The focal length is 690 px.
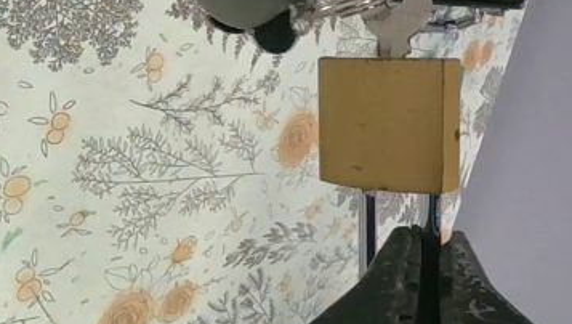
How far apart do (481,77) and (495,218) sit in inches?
7.62

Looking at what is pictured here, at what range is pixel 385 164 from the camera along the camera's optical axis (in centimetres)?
13.3

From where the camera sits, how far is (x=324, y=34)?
0.51 m

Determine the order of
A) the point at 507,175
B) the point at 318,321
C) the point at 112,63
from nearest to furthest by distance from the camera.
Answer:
the point at 318,321, the point at 112,63, the point at 507,175

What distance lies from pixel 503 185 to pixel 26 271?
605 millimetres

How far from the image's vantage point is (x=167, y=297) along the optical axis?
479mm

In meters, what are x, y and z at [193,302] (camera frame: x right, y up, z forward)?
(-0.061, -0.097, 0.503)

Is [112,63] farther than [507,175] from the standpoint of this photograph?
No

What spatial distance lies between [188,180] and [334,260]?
22.2 cm

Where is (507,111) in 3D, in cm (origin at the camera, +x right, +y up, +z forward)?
(27.9, 6.4, 83.9)

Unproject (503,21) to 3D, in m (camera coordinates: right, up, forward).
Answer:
(0.248, 0.161, 0.754)

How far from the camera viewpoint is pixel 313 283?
62.2 centimetres

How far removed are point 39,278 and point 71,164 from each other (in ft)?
0.21

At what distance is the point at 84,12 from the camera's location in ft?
1.18

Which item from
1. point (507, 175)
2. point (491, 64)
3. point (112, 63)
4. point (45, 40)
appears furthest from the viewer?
point (507, 175)

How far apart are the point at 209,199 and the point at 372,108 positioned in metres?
0.35

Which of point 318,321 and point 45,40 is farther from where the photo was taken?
point 45,40

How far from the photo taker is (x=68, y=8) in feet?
1.16

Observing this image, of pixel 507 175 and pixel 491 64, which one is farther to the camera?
pixel 507 175

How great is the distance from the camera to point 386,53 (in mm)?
132

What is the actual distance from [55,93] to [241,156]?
0.489 feet

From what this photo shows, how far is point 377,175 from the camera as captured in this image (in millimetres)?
133

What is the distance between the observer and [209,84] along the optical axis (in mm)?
439
